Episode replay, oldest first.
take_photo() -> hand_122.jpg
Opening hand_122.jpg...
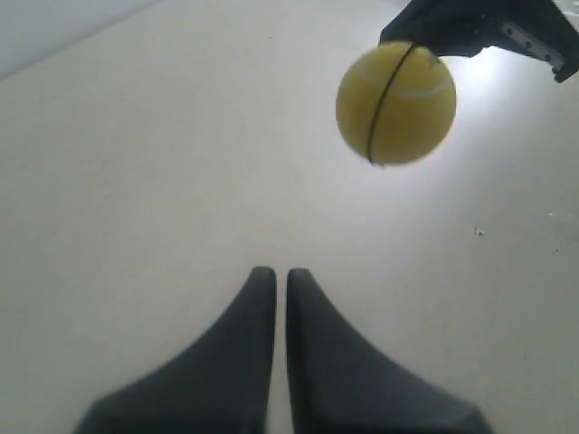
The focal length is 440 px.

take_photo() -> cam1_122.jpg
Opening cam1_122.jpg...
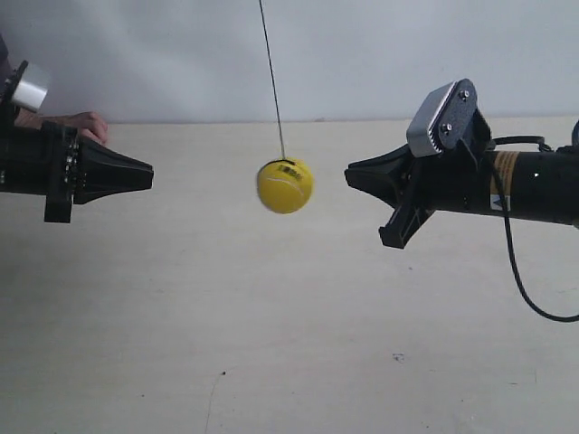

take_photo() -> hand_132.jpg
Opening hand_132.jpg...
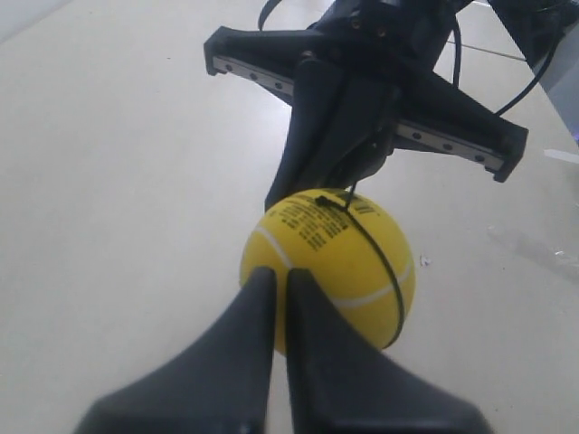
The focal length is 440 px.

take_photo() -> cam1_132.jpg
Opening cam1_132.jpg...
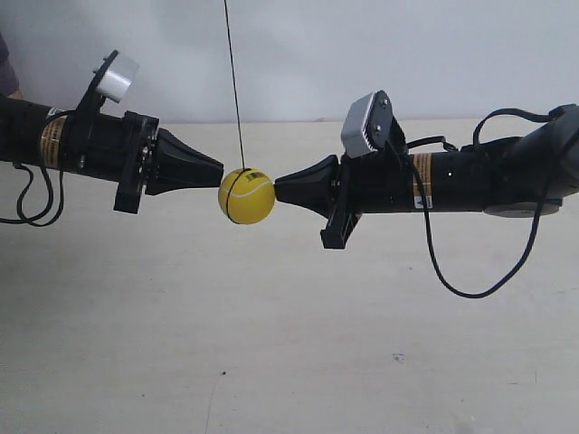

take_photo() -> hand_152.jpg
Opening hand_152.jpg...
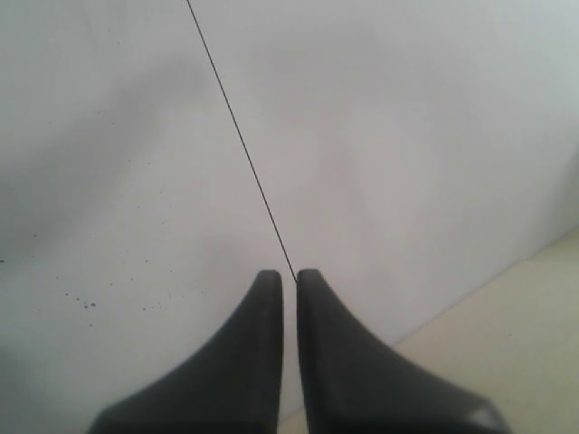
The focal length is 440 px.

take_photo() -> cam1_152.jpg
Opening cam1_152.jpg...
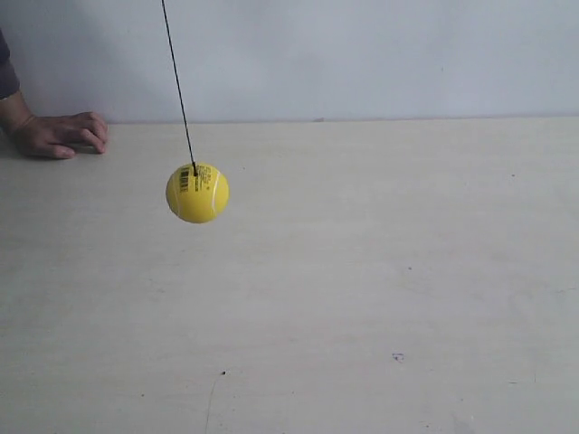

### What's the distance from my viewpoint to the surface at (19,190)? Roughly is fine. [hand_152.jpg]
About 61 cm from the camera.

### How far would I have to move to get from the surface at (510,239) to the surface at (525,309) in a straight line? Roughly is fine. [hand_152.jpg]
About 20 cm apart.

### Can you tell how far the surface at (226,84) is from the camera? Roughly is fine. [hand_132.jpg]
Around 54 cm.

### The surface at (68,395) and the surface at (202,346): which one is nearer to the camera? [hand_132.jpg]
I'd say the surface at (202,346).

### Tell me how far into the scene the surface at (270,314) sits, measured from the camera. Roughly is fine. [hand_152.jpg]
That's 10 cm.

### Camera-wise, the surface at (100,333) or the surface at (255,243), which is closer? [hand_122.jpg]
Pretty sure it's the surface at (100,333).

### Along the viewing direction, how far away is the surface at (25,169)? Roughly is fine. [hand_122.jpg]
38 cm from the camera.

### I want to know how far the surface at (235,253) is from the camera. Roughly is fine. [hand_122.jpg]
34 cm, roughly.

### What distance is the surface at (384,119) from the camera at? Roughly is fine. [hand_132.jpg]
I'd say 18 cm.

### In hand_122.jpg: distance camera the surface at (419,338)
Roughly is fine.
It's about 32 cm away.

